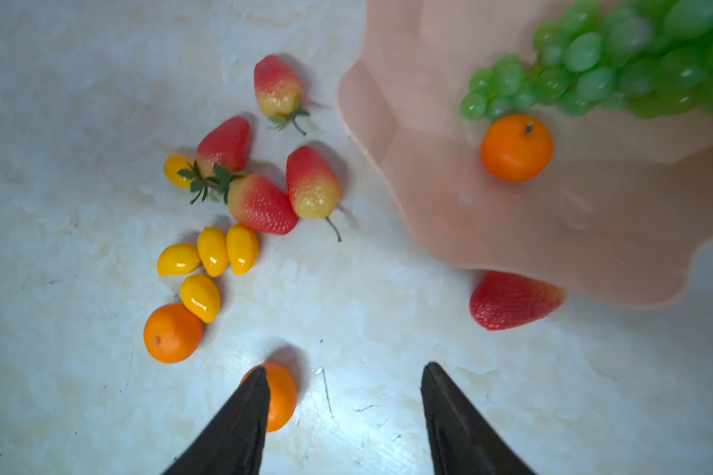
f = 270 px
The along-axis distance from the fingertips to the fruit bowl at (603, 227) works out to 8.4 cm.
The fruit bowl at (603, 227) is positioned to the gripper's right.
